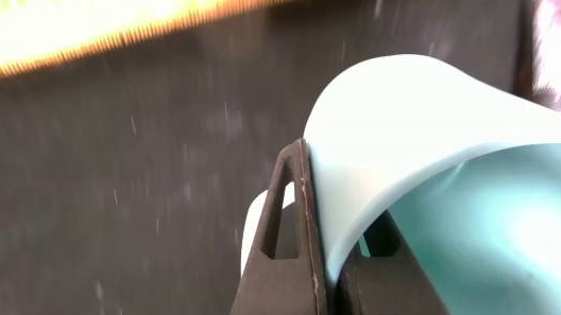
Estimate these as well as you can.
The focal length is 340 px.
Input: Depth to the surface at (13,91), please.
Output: about 9.8 in
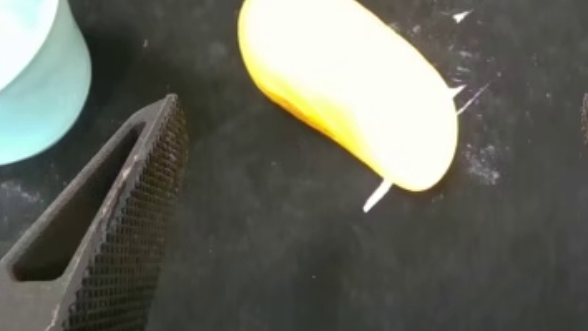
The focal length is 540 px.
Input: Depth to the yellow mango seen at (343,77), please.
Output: about 8.9 in
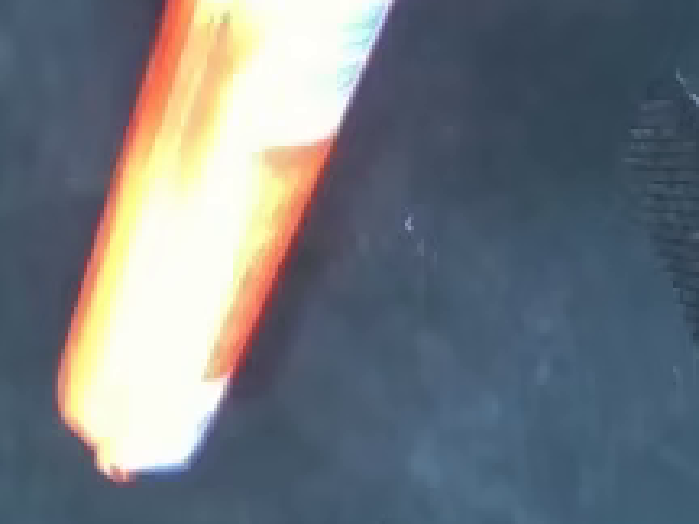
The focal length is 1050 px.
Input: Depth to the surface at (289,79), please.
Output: about 5.4 in
